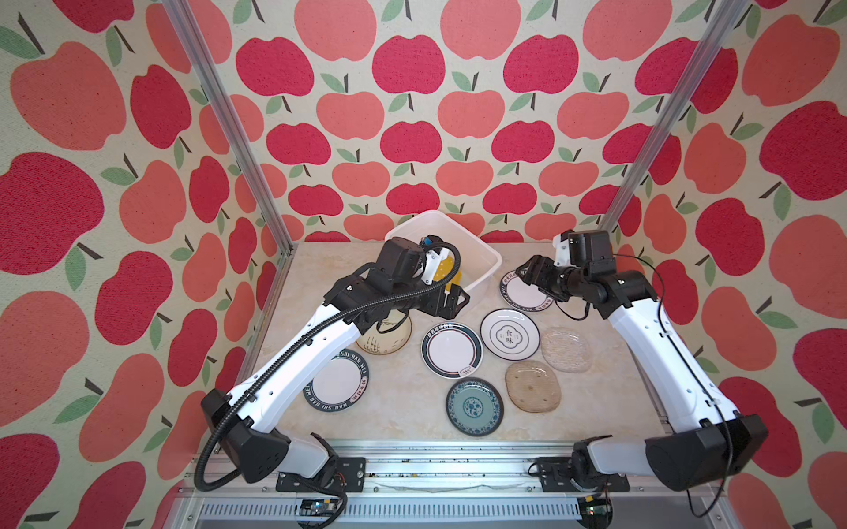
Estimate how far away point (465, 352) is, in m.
0.95
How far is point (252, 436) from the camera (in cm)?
38.4
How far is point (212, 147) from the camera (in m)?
0.83
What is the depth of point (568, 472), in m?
0.75
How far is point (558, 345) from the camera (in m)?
0.97
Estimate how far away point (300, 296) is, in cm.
108.8
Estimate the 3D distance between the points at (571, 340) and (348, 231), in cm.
85.2
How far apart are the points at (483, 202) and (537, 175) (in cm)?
19.2
